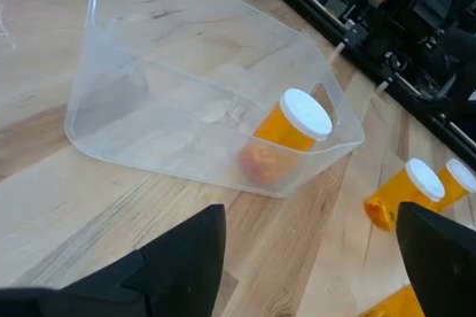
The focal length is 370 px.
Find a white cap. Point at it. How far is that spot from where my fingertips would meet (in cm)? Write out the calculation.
Where the fingertips would meet: pixel (316, 220), depth ≈ 11.0 cm
White cap: pixel (305, 113), depth ≈ 27.4 cm
Ahead = object depth - fingertip depth = 27.4 - 11.0 = 16.4 cm
Right of the fingertips ≈ 0.8 cm
Down from the fingertips ≈ -5.0 cm
Total distance = sqrt(ahead^2 + right^2 + down^2) = sqrt(16.4^2 + 0.8^2 + (-5.0)^2) = 17.2 cm
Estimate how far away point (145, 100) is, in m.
0.201
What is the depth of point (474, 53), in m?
0.412
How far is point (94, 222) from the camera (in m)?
0.199
